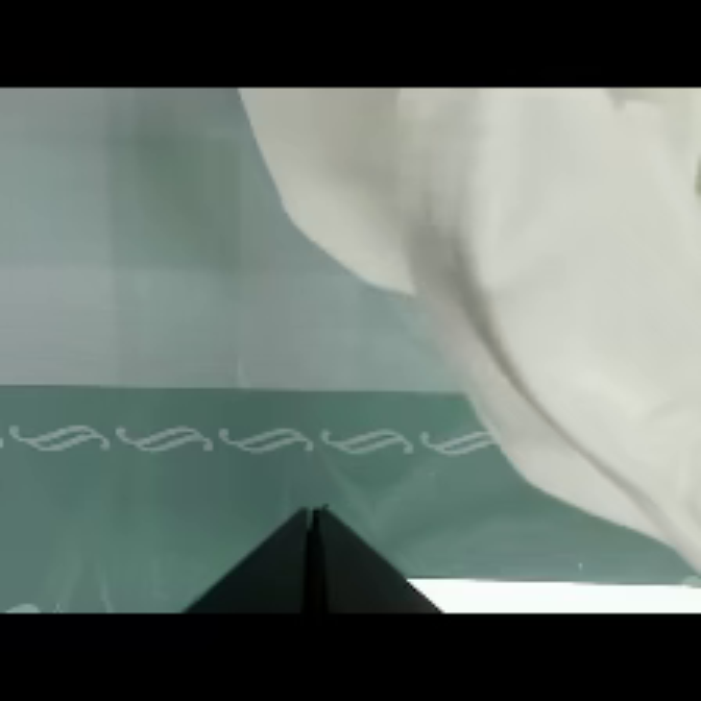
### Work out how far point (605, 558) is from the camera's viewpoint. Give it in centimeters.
28.7 centimeters.

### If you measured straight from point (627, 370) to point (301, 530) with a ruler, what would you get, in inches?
5.2 inches.

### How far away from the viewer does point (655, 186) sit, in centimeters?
22.3 centimeters.

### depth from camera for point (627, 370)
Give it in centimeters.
24.1 centimeters.

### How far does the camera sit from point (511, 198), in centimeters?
21.9 centimeters.

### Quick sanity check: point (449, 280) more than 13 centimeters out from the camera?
Yes.

